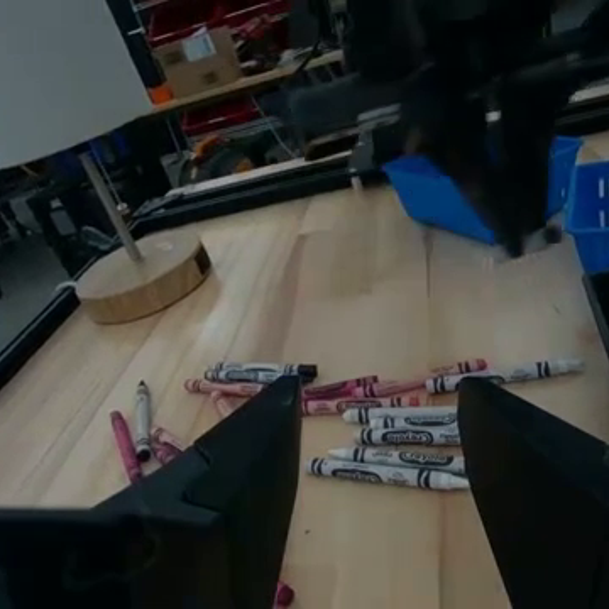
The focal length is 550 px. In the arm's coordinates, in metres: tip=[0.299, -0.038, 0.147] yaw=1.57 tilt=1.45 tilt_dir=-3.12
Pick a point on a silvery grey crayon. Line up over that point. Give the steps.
Silvery grey crayon: pixel (401, 476)
Spot straight below the gripper: below the image
Gap right in the image ≈ -0.009 m
Gap up in the image ≈ 0.123 m
Image right, in the arm's axes = (cos(yaw), sin(yaw)) = (cos(1.57), sin(1.57)) = (0.001, 1.000)
Image up, in the arm's axes = (-sin(yaw), cos(yaw)) = (-1.000, 0.001)
Move = gap right × image right + gap up × image up = -0.009 × (0.001, 1.000) + 0.123 × (-1.000, 0.001) = (-0.123, -0.009) m
Target = tip + move = (0.299, -0.038) + (-0.123, -0.009) = (0.176, -0.047) m
Distance to move = √((-0.123)² + (-0.009)²) = 0.123 m
Lined up already (within 0.02 m)? 0.123 ≥ 0.02, so no
